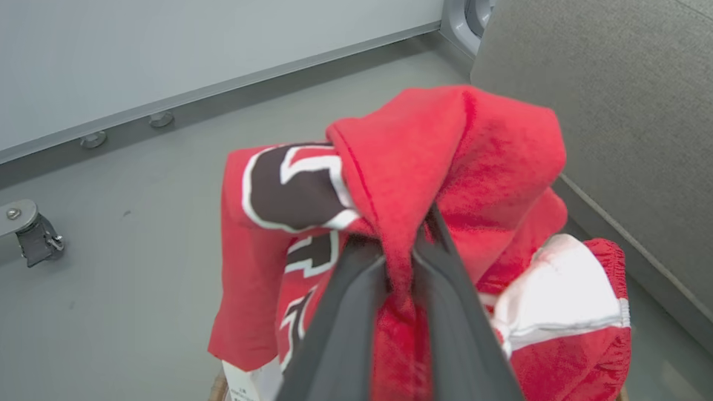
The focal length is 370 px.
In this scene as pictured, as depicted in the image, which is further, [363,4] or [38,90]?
[363,4]

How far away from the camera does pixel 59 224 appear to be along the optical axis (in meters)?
0.530

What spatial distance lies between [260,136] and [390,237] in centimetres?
57.4

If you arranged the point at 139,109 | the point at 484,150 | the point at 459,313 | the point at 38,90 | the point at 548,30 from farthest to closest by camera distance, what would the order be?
the point at 139,109 > the point at 38,90 > the point at 548,30 > the point at 484,150 > the point at 459,313

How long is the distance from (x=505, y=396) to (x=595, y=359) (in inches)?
9.77

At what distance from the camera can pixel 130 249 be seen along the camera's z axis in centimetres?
50.8

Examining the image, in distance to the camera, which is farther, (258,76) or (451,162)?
(258,76)

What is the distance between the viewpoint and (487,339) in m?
0.063

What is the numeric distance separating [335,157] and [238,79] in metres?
0.567

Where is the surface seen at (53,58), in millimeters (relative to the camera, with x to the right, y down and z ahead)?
(-368, -173, 447)

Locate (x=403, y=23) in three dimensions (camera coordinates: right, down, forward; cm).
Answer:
(8.8, -33.1, 65.0)

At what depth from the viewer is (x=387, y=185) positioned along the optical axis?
8.2cm

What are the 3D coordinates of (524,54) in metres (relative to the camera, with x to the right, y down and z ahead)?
(0.195, -0.169, 0.394)

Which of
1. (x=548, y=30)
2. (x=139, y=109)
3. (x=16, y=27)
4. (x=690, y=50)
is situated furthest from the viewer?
(x=139, y=109)

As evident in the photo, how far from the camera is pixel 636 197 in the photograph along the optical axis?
34.4cm

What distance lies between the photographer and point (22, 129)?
49.3 cm

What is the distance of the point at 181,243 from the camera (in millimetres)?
511

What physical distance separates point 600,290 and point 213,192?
1.638 ft

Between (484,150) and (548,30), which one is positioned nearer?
(484,150)

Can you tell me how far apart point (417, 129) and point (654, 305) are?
53.8 cm

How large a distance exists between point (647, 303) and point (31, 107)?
839mm

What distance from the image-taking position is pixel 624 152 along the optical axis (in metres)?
0.336

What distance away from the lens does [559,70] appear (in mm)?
363
